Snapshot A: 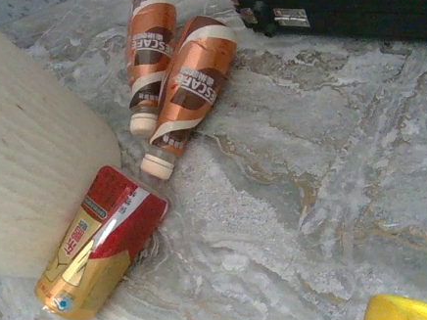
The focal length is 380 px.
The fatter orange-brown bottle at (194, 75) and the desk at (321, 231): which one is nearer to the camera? the desk
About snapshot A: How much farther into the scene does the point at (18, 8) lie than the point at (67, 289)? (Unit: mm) 406mm
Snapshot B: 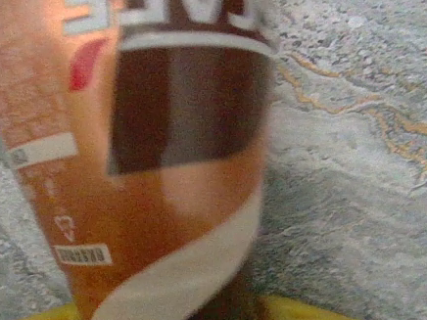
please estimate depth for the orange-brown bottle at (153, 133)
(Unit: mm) 58mm
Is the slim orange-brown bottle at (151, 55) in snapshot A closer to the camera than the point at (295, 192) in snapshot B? no
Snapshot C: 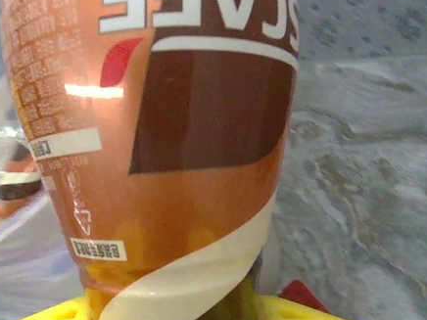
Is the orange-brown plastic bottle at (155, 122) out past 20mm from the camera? yes
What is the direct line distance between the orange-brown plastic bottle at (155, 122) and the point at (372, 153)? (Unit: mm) 466mm
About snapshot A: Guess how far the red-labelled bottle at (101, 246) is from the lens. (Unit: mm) 328mm
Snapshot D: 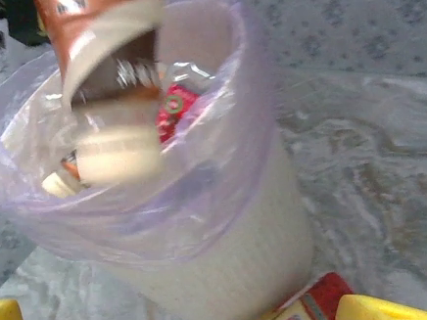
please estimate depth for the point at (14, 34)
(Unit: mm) 168mm
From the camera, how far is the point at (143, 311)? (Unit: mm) 524mm
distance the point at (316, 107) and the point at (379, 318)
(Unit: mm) 599mm
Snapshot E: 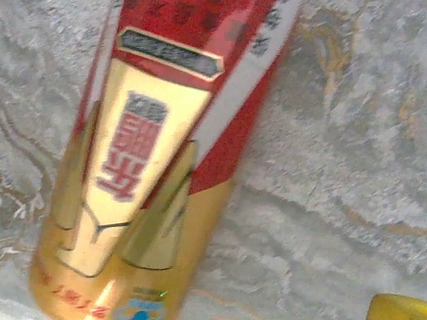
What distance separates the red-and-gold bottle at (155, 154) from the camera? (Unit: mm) 120mm
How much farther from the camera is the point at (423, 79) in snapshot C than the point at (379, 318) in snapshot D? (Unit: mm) 427mm
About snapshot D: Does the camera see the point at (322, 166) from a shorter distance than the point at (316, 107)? yes
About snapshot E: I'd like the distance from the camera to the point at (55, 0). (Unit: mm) 207mm
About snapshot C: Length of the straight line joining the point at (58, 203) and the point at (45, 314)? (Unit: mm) 29mm
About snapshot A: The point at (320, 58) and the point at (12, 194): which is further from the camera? the point at (320, 58)
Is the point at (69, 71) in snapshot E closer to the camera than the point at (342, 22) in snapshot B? no
